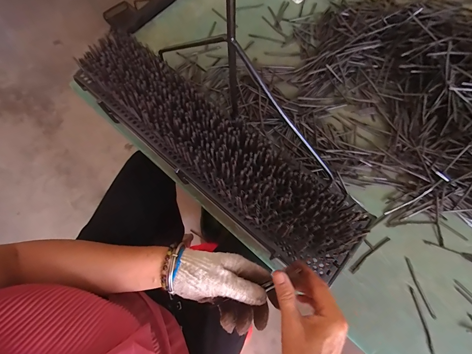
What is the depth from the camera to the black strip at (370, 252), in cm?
42.7
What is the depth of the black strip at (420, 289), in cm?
41.2
